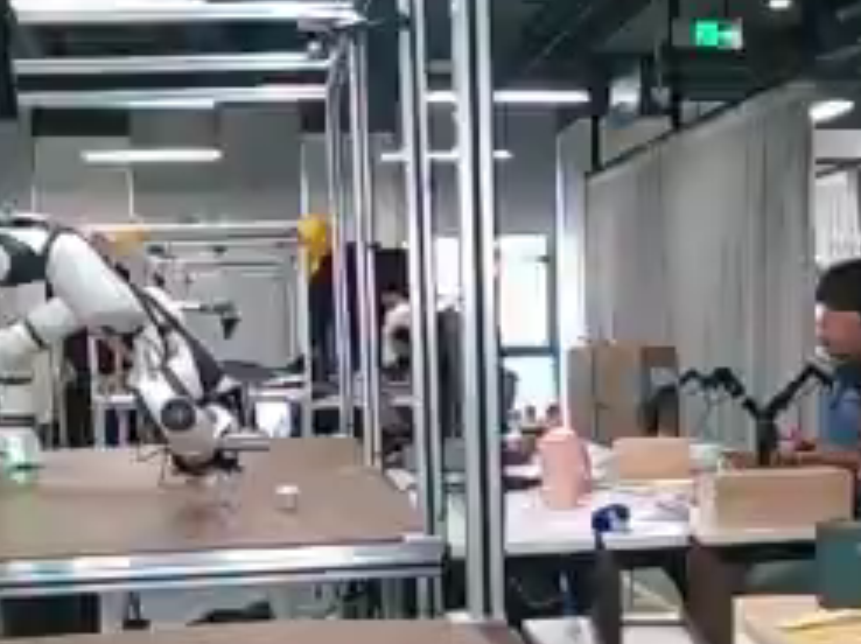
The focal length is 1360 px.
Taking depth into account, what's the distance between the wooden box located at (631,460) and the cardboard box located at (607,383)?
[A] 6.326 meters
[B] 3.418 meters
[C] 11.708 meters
[B]
